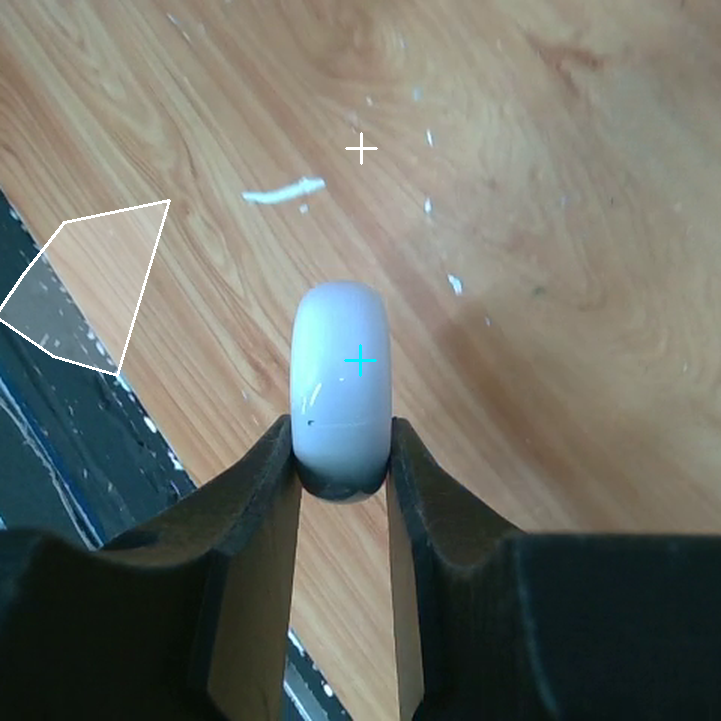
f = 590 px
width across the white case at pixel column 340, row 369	2.0 cm
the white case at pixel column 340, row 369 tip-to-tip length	4.5 cm
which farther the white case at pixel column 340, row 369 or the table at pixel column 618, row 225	the table
